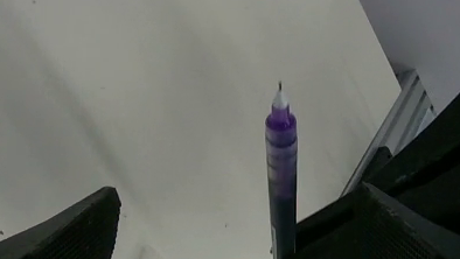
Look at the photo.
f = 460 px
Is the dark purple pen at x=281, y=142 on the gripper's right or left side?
Right
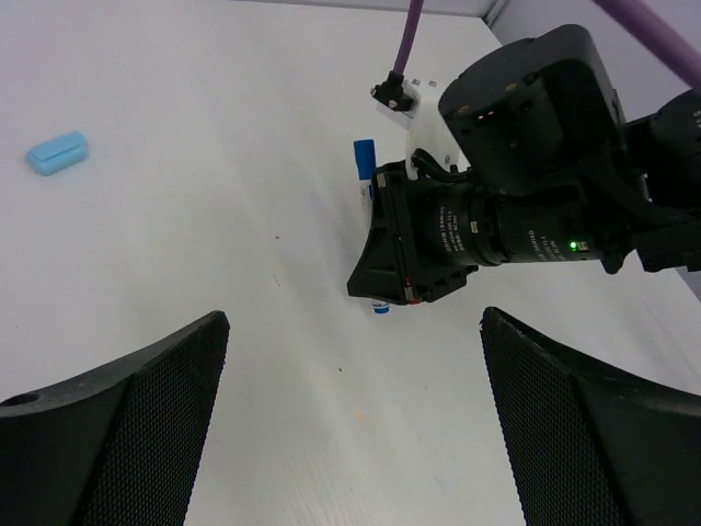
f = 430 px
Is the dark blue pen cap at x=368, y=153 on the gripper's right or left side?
Right
